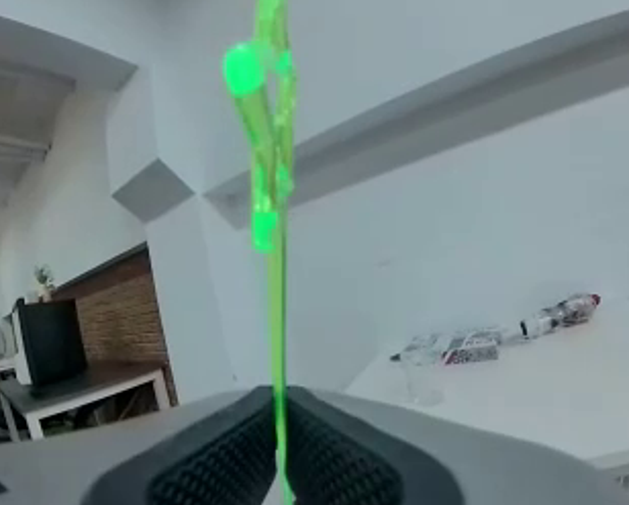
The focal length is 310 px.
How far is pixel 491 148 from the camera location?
0.852 m

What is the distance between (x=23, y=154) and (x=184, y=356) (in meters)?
3.171

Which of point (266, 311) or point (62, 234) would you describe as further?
point (62, 234)

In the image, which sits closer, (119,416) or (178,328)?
(178,328)

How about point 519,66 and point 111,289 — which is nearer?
point 519,66

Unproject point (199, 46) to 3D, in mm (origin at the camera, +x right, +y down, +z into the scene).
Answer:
(-516, -959, 1193)

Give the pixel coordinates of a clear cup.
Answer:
[419,383]

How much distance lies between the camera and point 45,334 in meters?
1.250

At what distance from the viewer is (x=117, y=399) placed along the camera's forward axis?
60.84 inches

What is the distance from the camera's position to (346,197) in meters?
1.076

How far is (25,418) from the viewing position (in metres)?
0.923

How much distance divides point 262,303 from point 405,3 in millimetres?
1198

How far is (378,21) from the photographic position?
0.820 metres

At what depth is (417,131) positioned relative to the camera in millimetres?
953

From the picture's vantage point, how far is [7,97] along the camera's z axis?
6.065ft

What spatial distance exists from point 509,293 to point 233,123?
1105mm

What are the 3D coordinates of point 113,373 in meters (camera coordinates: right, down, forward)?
(-1.176, 0.735, 1.542)

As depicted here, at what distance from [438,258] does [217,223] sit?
846 mm
